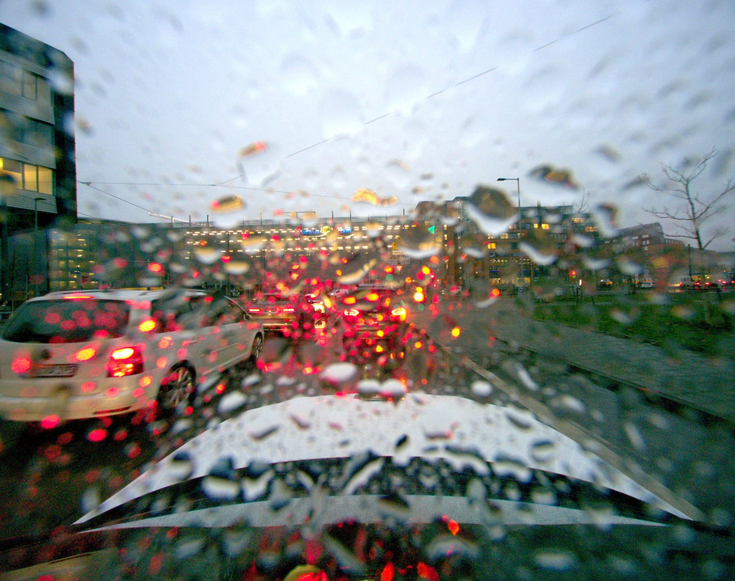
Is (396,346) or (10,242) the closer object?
(396,346)

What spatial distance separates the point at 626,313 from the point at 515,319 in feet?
16.9

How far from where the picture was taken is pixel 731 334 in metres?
4.79

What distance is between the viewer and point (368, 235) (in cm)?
2671

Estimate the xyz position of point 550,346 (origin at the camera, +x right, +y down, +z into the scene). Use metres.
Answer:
(4.36, 1.38, 6.73)

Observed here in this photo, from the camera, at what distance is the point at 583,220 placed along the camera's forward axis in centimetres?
1384

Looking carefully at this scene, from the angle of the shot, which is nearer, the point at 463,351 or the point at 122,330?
the point at 122,330

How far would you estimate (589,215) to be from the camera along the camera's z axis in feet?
48.8

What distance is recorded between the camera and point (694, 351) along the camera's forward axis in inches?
218

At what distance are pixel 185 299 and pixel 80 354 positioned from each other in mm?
1233

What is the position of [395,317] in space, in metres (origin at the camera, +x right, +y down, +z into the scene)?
(0.61, 0.74, 7.33)

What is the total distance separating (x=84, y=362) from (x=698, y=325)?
1300cm

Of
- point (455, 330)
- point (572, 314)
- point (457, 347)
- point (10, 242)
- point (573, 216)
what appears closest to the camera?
point (457, 347)

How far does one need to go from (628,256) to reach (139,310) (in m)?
43.4

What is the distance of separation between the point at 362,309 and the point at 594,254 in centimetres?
1364

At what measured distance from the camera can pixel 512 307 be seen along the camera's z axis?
17035 mm

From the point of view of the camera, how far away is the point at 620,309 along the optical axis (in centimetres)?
1334

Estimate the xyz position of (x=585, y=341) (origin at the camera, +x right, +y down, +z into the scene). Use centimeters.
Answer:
(538, 130, 696)

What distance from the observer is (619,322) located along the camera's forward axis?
933 cm

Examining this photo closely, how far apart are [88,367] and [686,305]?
1353 cm

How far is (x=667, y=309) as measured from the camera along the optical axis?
41.5 feet

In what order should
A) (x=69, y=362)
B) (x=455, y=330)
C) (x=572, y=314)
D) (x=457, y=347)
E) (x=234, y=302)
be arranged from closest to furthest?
(x=69, y=362) → (x=234, y=302) → (x=457, y=347) → (x=455, y=330) → (x=572, y=314)

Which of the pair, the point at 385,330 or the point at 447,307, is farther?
the point at 447,307
